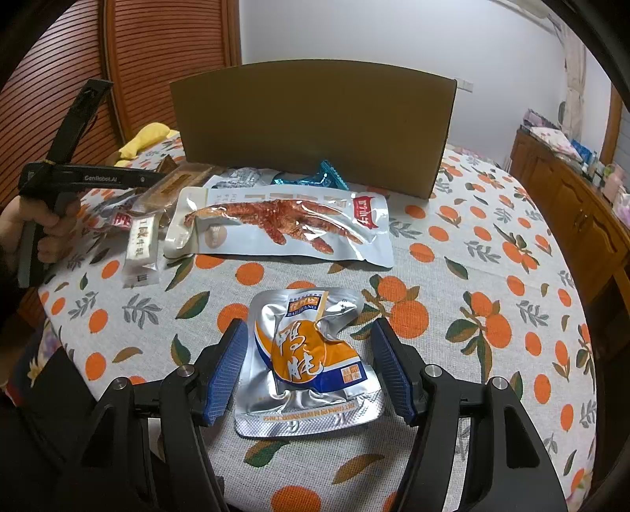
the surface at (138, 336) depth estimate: 4.7 in
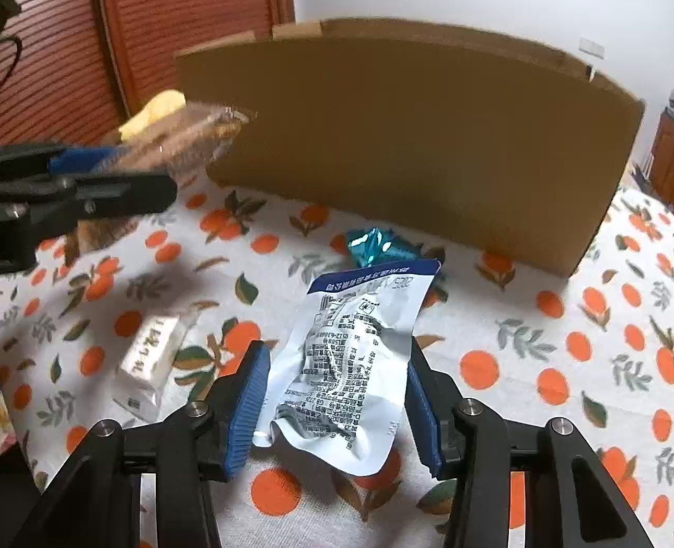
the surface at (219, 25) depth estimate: 30.2 in
